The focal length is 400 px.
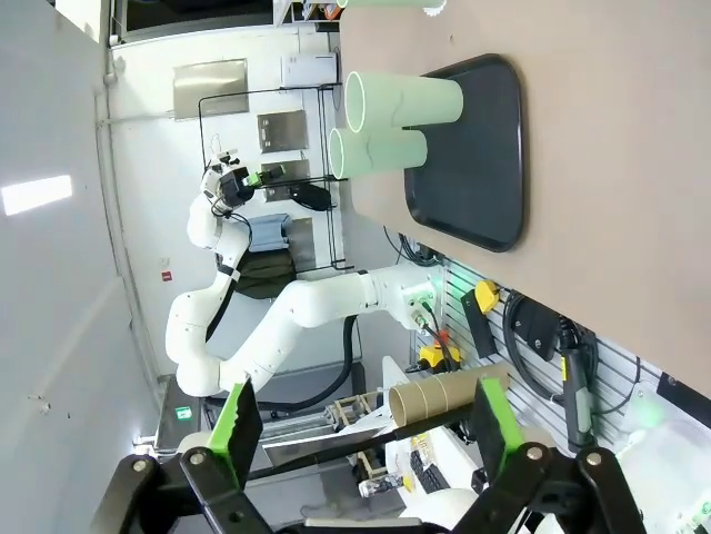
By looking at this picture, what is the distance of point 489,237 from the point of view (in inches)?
21.60

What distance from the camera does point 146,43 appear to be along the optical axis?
3.485 m

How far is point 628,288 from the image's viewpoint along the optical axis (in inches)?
12.99

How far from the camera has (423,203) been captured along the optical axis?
727 mm

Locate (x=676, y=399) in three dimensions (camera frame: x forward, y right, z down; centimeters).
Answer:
(38.5, 40.8, 15.4)

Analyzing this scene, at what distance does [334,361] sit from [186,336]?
13.003 feet

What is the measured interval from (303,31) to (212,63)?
1064 millimetres

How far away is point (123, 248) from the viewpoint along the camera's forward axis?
3884mm

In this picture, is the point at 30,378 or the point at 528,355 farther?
the point at 30,378

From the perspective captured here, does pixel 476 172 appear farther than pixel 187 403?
No

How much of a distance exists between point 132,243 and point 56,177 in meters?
1.606

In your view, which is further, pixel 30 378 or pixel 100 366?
pixel 100 366

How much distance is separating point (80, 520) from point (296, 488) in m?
2.192

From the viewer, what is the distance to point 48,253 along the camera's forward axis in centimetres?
232.6

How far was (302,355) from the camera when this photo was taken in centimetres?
467.9

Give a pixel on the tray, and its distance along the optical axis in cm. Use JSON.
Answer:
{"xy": [478, 156], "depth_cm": 53.5}

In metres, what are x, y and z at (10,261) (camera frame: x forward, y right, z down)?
(1.787, -2.103, -0.107)

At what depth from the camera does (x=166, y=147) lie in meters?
3.854
